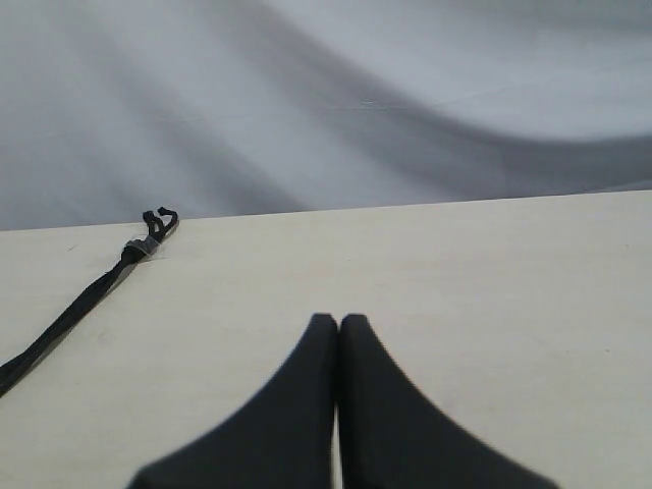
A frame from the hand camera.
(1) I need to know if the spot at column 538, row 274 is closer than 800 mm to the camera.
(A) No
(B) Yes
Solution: (B) Yes
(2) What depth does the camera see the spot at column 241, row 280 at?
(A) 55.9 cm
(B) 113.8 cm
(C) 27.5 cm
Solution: (A) 55.9 cm
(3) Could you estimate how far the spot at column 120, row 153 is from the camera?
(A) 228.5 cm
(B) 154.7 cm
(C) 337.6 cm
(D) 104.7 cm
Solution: (D) 104.7 cm
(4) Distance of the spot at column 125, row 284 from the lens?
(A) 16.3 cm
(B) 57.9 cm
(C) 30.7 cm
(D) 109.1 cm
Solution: (B) 57.9 cm
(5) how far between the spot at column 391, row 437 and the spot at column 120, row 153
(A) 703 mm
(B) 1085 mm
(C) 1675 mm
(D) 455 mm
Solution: (B) 1085 mm
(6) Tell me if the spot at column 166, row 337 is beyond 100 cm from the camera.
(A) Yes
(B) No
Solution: (B) No
